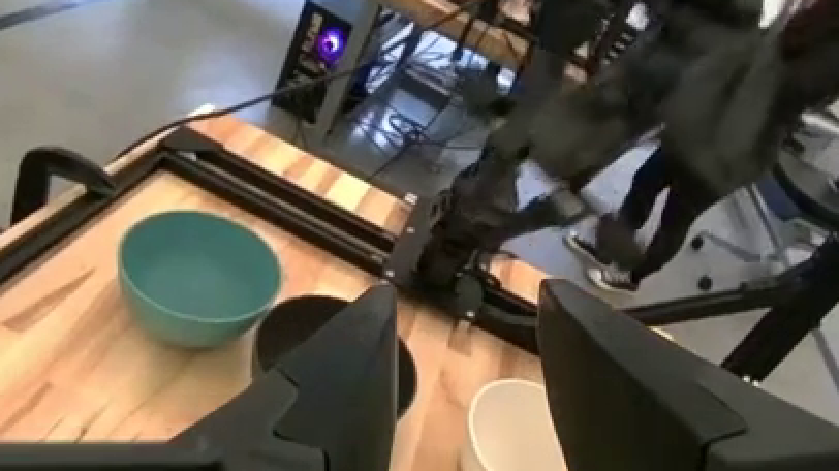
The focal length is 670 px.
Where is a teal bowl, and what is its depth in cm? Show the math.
Pixel: (201, 271)
Edges: (120, 278), (280, 278)
Span in pixels = 280 - 120 = 160 px
True span ~ 14.3 cm
Distance = focal length * true span / span in pixels = 670 * 14.3 / 160 = 59.9 cm
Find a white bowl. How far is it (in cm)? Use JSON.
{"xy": [523, 469], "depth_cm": 64.2}
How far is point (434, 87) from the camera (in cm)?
319.5
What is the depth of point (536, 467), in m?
0.644
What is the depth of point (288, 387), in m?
0.069
